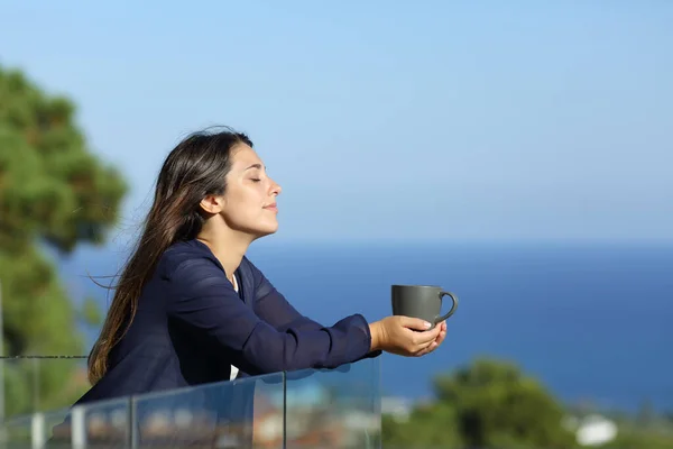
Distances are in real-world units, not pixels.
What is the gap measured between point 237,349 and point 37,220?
591 inches

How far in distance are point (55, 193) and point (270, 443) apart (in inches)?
577

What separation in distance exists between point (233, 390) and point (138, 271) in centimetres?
50

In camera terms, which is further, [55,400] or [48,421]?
[55,400]

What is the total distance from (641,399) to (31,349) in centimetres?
5186

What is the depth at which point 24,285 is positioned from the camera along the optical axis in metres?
16.4

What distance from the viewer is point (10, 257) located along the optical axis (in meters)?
17.3

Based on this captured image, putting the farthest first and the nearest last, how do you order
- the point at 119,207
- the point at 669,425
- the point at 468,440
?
the point at 669,425 > the point at 468,440 > the point at 119,207

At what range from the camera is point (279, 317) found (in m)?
2.75

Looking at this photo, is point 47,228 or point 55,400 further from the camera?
point 47,228

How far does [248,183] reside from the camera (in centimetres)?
254

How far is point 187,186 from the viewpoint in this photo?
2.52 m

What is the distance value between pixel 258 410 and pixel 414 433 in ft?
106

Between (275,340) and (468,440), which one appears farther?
(468,440)

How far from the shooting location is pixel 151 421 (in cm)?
190

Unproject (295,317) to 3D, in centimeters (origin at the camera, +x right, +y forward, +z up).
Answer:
(-9, 275, -21)

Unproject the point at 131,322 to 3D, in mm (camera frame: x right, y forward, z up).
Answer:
(-417, 2453, -200)

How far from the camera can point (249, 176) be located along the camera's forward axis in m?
2.56

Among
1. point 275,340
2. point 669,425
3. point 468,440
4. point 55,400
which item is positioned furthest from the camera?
point 669,425

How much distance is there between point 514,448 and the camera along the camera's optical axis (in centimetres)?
3284

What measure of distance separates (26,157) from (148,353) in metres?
14.6

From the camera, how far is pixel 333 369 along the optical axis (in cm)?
240

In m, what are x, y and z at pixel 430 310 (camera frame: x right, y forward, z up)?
(0.19, 2.43, -0.17)
